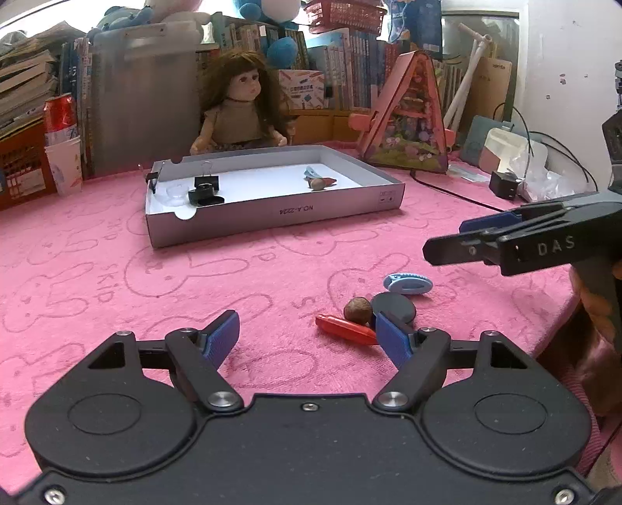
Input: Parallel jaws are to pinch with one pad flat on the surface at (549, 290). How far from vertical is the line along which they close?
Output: 0°
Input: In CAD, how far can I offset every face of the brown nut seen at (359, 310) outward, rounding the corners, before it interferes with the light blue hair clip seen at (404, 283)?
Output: 0.033 m
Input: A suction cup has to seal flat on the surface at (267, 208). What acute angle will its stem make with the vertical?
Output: 89°
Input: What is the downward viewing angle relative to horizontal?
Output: 32°
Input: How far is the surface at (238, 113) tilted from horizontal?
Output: 85°
